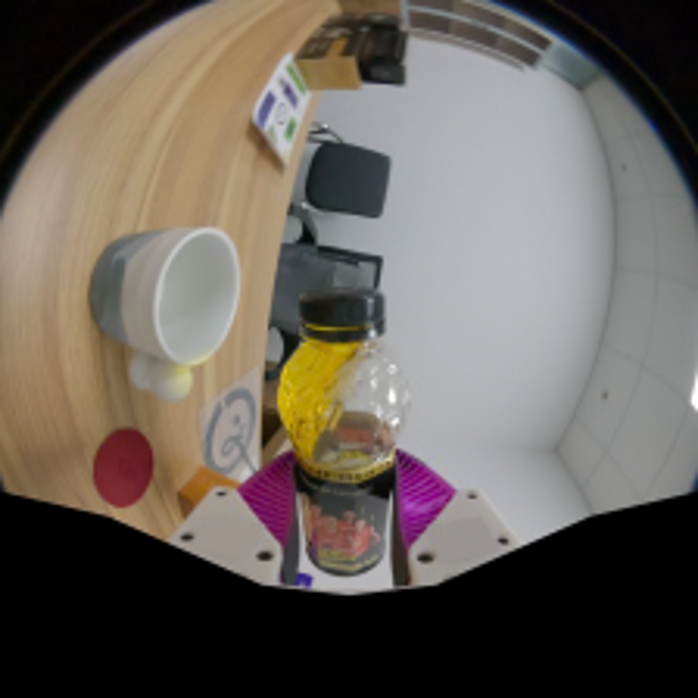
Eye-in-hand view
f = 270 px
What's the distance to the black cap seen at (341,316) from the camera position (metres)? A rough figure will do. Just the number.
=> 0.10
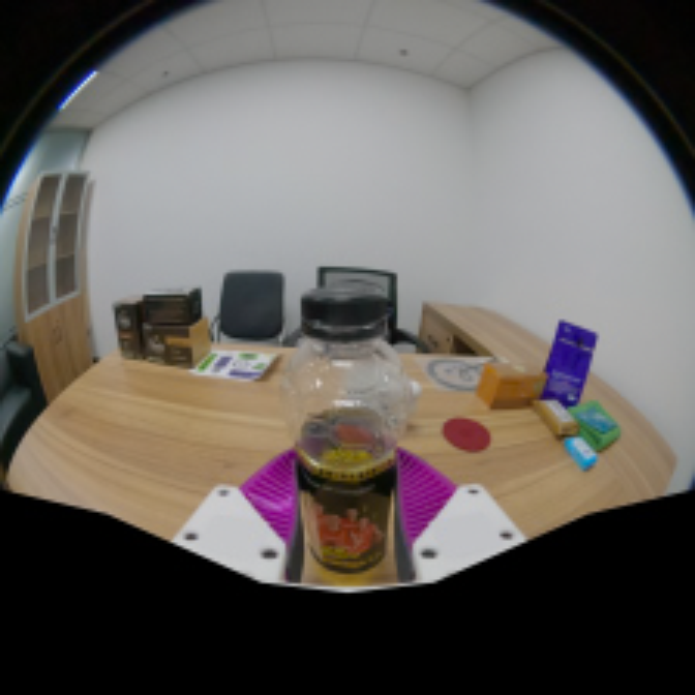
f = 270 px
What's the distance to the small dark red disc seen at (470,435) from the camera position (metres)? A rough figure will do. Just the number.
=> 0.41
